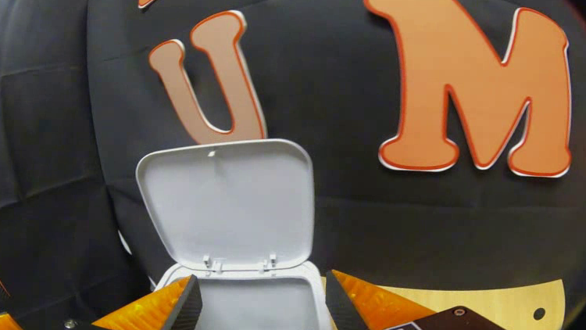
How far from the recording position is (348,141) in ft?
1.27

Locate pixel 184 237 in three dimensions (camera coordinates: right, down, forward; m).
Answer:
(-0.139, 0.108, 0.294)

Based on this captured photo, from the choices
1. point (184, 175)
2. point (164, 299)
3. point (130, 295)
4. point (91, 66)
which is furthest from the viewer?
point (130, 295)

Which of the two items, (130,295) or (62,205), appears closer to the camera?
(62,205)

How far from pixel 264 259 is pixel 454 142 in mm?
333

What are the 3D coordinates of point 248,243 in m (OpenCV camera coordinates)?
(-0.055, 0.115, 0.306)

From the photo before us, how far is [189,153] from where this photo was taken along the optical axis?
0.23 meters

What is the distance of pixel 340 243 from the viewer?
0.49 metres

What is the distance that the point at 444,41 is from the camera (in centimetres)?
26.3

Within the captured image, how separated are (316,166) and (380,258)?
0.836 feet

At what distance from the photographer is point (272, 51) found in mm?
364

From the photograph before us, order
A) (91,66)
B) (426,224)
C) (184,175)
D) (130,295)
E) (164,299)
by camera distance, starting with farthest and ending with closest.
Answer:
1. (130,295)
2. (91,66)
3. (426,224)
4. (184,175)
5. (164,299)

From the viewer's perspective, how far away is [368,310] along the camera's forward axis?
9.5cm

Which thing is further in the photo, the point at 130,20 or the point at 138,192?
the point at 138,192

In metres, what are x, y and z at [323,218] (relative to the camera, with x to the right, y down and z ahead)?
(0.061, 0.115, 0.472)

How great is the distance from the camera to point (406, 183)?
0.38 meters

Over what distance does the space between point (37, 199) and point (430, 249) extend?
0.93m

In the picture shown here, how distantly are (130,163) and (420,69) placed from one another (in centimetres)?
70.5

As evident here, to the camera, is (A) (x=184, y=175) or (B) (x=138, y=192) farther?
(B) (x=138, y=192)

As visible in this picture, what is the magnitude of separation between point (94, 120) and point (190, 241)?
61.6 cm

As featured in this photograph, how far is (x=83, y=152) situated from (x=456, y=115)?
0.87 meters

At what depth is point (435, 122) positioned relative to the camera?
0.32m

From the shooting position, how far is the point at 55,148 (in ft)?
1.48
